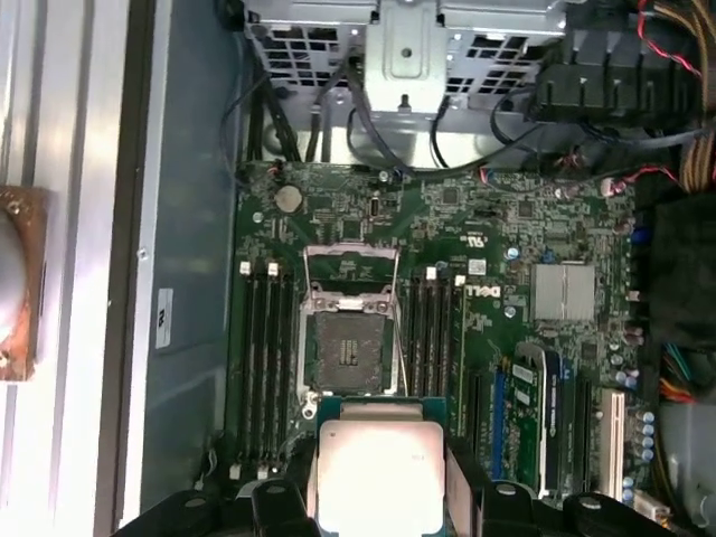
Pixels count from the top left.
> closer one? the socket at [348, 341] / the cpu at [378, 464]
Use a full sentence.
Depth-wise, of the socket at [348, 341] and the cpu at [378, 464], the nearer is the cpu.
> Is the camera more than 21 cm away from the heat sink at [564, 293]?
Yes.
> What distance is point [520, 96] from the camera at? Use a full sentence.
Point [520, 96] is at a depth of 35.1 cm.
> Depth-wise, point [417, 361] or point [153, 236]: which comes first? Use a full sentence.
Out of point [417, 361] and point [153, 236], closest to the camera is point [153, 236].
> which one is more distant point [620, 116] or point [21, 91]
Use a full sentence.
Ranking point [620, 116] and point [21, 91] by depth, the farther comes out as point [21, 91].
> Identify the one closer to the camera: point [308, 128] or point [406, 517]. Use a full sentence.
Depth-wise, of point [308, 128] and point [406, 517], the nearer is point [406, 517].
